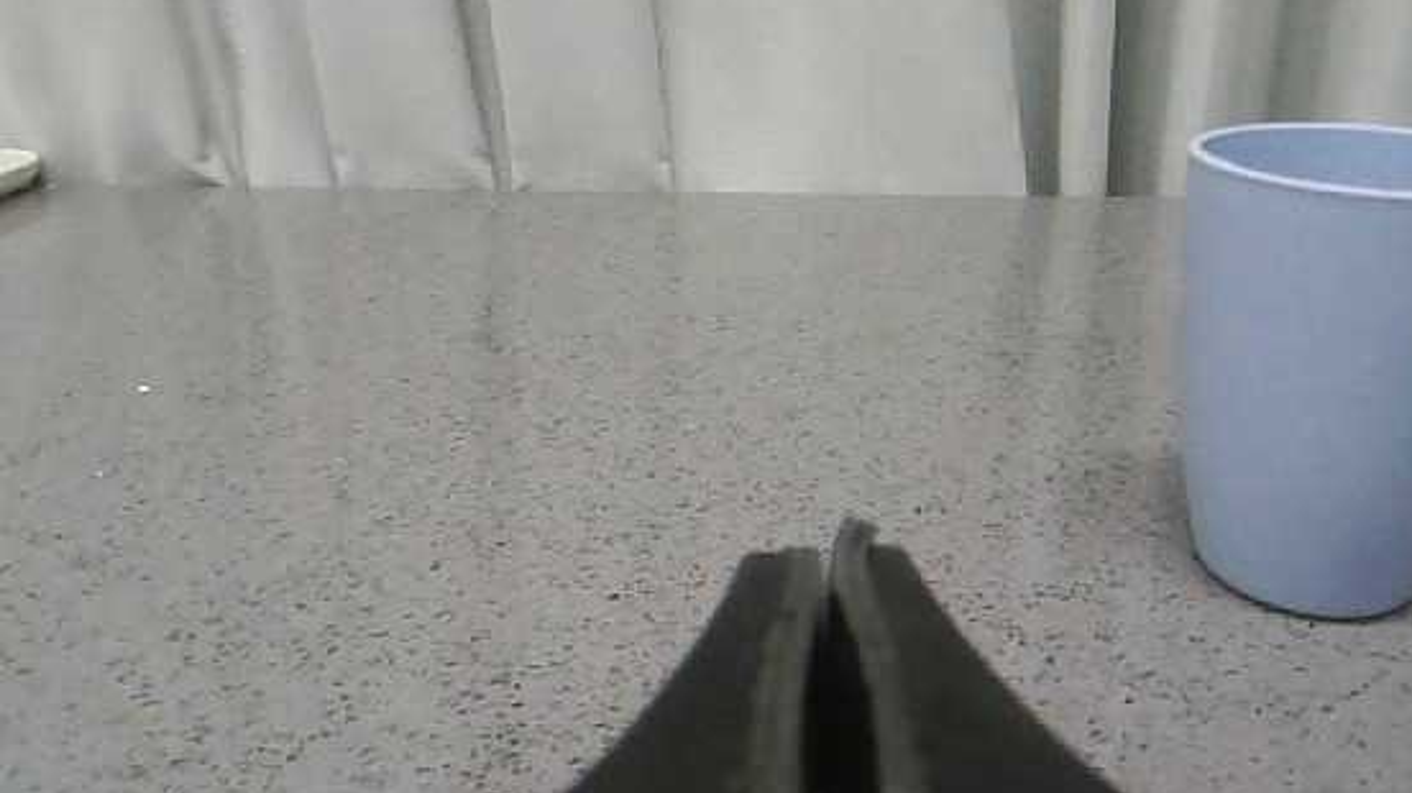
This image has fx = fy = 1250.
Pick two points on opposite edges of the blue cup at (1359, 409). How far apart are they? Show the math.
Actual size ≈ 12.1 cm
Endpoints: (1342, 618), (1383, 126)
Size in the image = sqrt((1383 - 1342)^2 + (618 - 126)^2) = 494 px
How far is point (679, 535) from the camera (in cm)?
33.1
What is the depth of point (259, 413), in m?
0.403
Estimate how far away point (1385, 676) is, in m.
0.277
